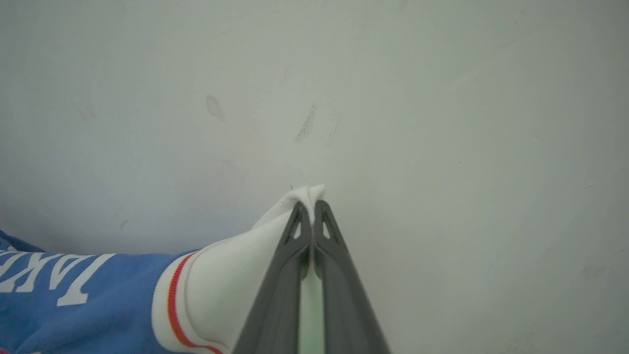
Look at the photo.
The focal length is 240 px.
- Please report the distance between the lens and the point at (370,203).
- Maybe 7.4in.
- Identify the one closer to the camera: the point at (575,239) or the point at (61,240).
- Pretty sure it's the point at (575,239).
- The point at (230,152) or the point at (417,293), which one's closer?
- The point at (230,152), I think.
- What's the depth to the point at (272,102)?
- 6.2in.
- how far between the point at (61,240) and the point at (208,14)
- 10.5in or so.
